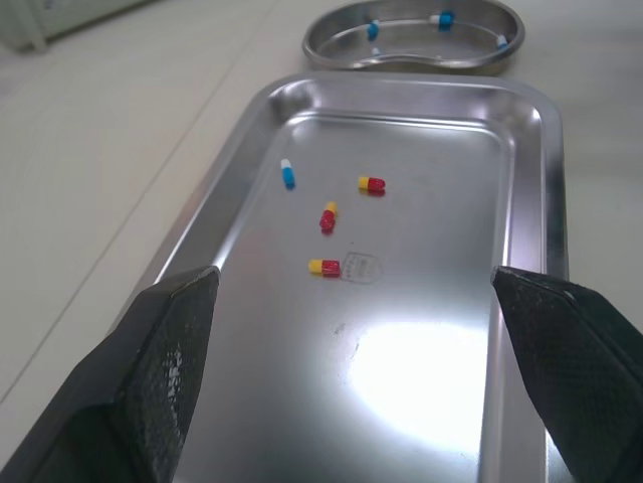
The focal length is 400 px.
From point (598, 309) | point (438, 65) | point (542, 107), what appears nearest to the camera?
point (598, 309)

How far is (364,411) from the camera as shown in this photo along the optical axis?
0.18m

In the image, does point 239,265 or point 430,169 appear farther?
point 430,169

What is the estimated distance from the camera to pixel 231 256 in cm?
24.7

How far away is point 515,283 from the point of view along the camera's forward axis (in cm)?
9.2

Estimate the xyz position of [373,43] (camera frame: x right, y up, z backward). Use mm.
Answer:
(45, 182, -362)

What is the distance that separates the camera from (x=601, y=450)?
0.212 ft

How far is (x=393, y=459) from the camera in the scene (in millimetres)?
170

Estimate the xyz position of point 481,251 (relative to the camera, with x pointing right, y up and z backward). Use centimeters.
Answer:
(8.8, -0.5, -22.3)

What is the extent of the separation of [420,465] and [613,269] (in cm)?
14.3

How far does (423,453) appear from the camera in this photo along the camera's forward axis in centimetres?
16.9

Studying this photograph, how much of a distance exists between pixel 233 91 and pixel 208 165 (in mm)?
94

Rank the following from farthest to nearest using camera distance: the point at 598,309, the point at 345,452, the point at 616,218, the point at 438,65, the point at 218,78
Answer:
the point at 218,78 → the point at 438,65 → the point at 616,218 → the point at 345,452 → the point at 598,309

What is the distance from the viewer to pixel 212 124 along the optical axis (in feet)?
1.09

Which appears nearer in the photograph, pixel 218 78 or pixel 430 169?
pixel 430 169

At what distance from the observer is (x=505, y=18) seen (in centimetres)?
32.6

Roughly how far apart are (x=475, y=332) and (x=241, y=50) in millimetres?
347

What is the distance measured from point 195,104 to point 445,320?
0.931 ft

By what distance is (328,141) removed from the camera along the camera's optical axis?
29.7cm

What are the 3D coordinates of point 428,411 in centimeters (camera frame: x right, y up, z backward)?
(4.7, -7.6, -17.9)

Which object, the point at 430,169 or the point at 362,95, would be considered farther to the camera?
the point at 362,95

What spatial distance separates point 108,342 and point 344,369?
0.482 ft

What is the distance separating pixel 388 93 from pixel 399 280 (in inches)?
5.94
